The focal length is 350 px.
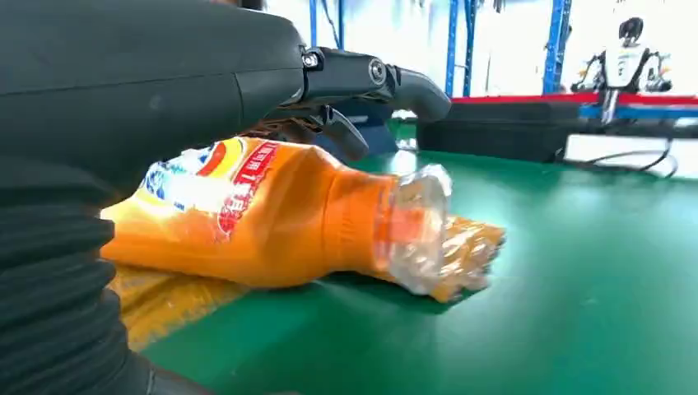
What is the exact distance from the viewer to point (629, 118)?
1.904 m

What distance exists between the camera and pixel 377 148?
731 mm

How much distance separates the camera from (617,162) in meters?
0.583

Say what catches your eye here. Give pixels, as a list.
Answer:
- bottle [272,214]
